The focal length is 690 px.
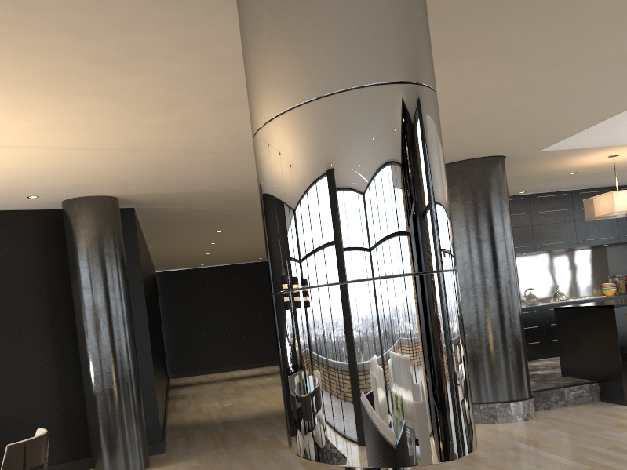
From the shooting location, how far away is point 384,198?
216cm

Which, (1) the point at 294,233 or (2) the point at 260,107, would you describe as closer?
(1) the point at 294,233

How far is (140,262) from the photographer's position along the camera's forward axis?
25.1 feet

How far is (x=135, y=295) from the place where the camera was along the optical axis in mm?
7559

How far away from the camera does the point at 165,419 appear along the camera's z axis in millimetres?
9324

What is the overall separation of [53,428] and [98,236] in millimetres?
2030

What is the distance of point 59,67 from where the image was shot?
3514 millimetres

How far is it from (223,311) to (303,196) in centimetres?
1566

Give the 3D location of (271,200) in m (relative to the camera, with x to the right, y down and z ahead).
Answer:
(-0.15, -0.12, 2.48)

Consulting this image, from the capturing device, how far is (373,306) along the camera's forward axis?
7.04 feet

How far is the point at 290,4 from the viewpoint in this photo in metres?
2.34

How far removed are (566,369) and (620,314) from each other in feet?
4.09

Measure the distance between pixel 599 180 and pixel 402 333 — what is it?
29.5 ft

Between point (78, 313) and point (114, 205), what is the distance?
112cm

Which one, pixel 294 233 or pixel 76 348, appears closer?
pixel 294 233

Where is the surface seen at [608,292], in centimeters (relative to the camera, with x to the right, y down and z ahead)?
(480, 94, 1129)

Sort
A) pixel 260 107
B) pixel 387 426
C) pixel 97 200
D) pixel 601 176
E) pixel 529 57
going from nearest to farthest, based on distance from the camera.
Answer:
pixel 387 426 → pixel 260 107 → pixel 529 57 → pixel 97 200 → pixel 601 176

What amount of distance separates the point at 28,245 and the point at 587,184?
7784 mm

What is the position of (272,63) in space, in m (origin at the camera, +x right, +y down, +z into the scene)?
(-0.14, -0.58, 2.42)

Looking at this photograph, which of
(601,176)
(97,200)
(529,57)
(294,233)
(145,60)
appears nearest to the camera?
(294,233)

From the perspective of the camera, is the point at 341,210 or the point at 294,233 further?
the point at 294,233

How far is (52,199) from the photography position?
6740 millimetres

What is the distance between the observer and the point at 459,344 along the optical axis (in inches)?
86.8
